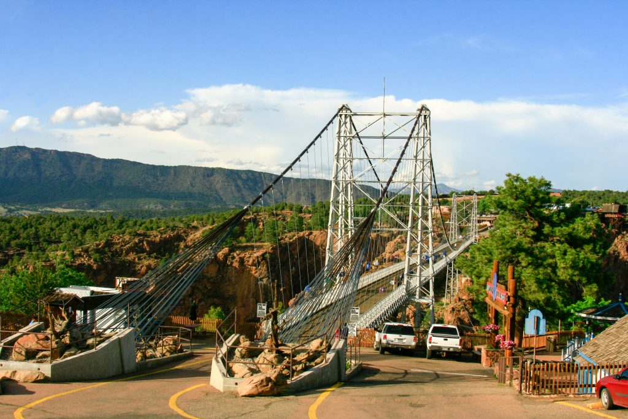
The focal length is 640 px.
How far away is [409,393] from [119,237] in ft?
182

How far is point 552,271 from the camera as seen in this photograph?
91.0 ft

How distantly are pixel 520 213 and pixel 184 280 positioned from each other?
17.6 metres

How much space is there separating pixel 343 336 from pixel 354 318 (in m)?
4.85

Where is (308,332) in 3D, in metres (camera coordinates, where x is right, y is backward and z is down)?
(-0.16, -17.75, 3.39)

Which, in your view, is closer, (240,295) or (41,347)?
(41,347)

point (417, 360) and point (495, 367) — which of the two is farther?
point (417, 360)

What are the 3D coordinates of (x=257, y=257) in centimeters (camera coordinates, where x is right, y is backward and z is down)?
(-512, -5853, 436)

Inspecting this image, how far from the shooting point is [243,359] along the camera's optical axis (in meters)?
14.4

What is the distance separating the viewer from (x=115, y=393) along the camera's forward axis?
12.9 m

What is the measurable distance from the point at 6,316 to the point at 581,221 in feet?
77.3

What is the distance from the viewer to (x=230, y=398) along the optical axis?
12547 mm

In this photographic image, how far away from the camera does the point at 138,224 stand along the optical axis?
79438 mm

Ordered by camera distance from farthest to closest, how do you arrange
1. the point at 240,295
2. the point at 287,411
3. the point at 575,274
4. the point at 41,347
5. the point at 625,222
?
the point at 625,222, the point at 240,295, the point at 575,274, the point at 41,347, the point at 287,411

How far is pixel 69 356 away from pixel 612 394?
36.4 feet

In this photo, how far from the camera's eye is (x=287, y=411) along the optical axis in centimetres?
1141

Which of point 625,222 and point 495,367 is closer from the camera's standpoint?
point 495,367

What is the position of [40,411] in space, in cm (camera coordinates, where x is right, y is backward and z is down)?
(-476, -1118, 352)

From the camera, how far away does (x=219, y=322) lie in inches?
1040

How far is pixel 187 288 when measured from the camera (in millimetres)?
18438

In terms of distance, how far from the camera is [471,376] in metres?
16.8

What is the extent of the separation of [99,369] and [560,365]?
32.9 feet

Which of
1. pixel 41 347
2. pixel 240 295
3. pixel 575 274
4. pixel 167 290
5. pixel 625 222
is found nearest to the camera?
pixel 41 347
